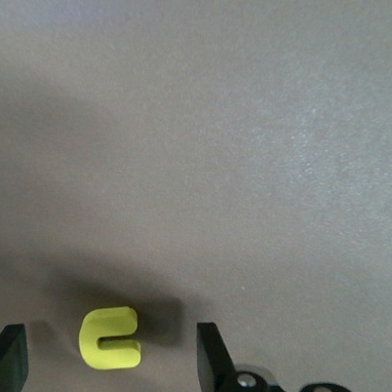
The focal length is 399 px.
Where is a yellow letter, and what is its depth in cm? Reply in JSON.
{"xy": [110, 337], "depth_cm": 16.5}
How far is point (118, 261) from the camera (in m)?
0.162
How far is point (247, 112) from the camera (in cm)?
15.3
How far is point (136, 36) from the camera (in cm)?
14.9
